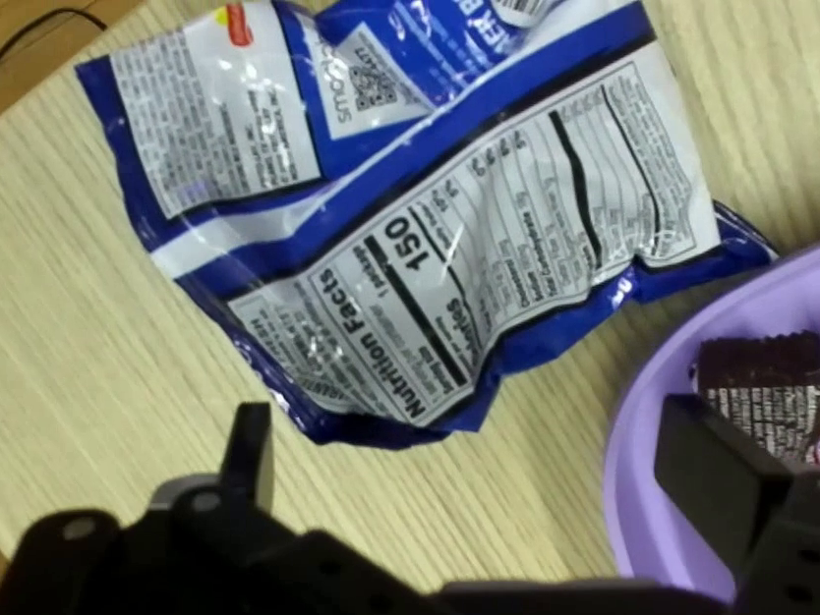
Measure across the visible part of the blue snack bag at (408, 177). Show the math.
Actual span ≈ 12.3 cm
Edges: (189, 294), (658, 45)
Span in pixels = sqrt((658 - 189)^2 + (294 - 45)^2) = 531 px
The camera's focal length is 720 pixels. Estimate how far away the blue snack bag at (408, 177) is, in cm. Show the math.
Distance = focal length * actual span / span in pixels = 720 * 12.3 / 531 = 16.7 cm
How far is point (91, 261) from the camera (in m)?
0.233
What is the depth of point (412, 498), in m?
0.240
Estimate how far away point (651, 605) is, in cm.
8.9
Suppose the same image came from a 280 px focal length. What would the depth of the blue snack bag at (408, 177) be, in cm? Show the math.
Distance = focal length * actual span / span in pixels = 280 * 12.3 / 531 = 6.5 cm
